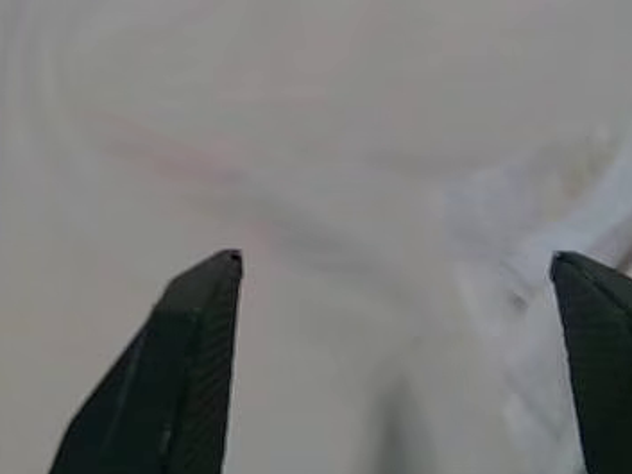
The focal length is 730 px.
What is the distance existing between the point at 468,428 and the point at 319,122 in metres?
0.116

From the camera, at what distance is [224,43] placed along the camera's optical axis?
294 mm

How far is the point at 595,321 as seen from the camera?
0.303ft

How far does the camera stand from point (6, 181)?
0.310 metres

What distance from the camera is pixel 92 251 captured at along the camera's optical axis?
0.856 feet

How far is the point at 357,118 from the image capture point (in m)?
0.235

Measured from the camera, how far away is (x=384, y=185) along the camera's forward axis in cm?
21.5

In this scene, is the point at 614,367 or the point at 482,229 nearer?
the point at 614,367

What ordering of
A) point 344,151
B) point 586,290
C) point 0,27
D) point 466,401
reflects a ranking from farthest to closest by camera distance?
point 0,27
point 344,151
point 466,401
point 586,290

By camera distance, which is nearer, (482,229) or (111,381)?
(111,381)

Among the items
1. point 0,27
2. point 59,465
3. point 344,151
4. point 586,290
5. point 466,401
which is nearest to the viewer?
point 59,465

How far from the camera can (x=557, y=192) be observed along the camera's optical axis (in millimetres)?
186

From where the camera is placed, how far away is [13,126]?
333 millimetres

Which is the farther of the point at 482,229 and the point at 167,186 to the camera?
the point at 167,186

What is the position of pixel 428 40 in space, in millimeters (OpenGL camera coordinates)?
(38, 66, -240)

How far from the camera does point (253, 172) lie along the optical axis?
24.5 cm

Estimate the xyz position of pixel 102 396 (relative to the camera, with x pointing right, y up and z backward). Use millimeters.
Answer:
(-22, -16, -76)

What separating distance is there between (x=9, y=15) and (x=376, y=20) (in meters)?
0.248

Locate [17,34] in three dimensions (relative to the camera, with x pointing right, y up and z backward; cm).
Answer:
(-16.1, 10.9, -38.6)

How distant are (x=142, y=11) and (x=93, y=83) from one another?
1.76 inches

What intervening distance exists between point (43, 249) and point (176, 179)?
5.9 centimetres

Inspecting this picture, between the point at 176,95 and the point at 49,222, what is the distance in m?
0.070
